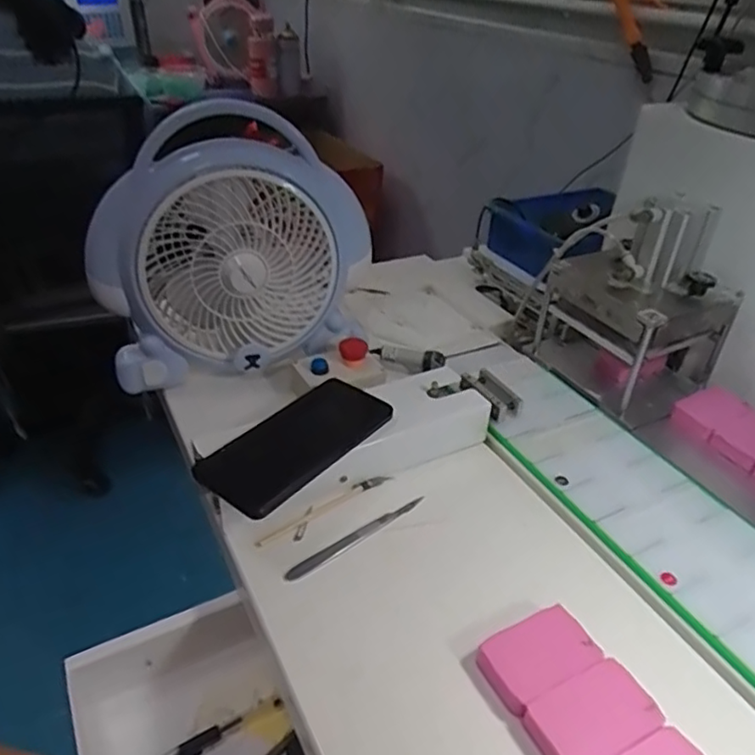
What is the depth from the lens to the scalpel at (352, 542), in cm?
48.7
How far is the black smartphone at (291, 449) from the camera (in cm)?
50.8
